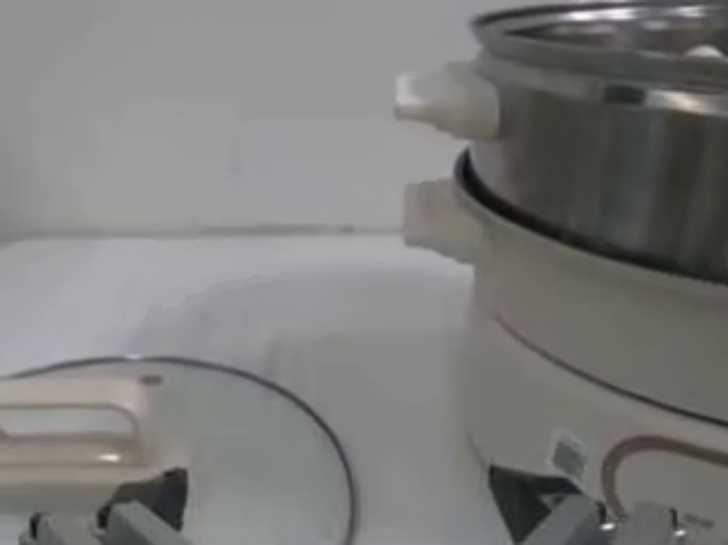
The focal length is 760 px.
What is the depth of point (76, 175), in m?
0.757
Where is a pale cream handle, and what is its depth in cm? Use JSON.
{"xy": [42, 392], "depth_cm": 37.6}
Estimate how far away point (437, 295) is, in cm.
63.3
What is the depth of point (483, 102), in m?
0.331
